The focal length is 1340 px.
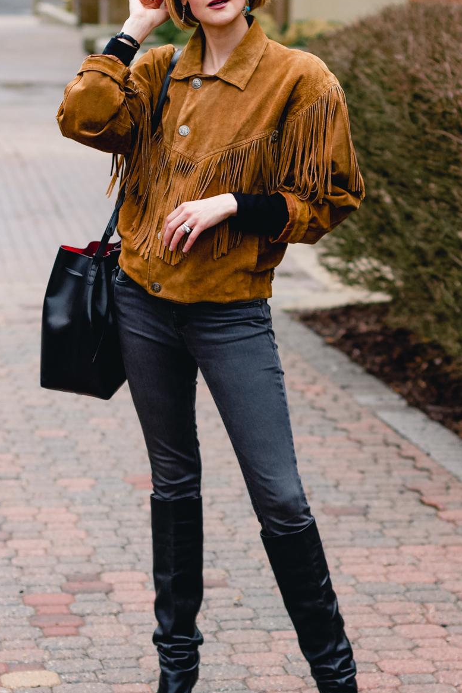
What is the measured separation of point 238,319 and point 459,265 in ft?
10.2

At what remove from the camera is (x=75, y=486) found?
5.34m

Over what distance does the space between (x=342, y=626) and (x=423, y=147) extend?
11.3 feet

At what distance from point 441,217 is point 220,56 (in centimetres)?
311

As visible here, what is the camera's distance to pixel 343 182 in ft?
10.3

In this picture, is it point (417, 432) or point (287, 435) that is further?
point (417, 432)

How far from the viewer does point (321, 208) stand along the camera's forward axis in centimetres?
310

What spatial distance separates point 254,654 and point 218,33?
1831mm

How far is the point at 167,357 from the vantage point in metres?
3.22

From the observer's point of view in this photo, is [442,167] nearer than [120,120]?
No

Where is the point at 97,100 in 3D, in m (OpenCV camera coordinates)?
(-0.30, -0.56, 3.03)

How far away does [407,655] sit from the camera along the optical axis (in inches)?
156

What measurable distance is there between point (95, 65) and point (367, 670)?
74.8 inches

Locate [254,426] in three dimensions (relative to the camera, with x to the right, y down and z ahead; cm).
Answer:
(6, 19, 314)

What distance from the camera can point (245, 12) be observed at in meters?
3.12

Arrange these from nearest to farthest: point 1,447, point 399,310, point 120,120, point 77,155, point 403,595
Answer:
point 120,120
point 403,595
point 1,447
point 399,310
point 77,155

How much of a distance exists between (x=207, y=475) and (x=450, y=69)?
6.93 ft

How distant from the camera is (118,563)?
4.57m

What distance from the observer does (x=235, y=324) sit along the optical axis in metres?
3.13

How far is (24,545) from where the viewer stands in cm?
470

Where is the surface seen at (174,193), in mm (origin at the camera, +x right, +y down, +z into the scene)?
(-132, -357, 3114)

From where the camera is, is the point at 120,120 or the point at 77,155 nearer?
the point at 120,120

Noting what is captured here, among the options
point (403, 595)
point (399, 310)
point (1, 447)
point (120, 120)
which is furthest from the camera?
point (399, 310)
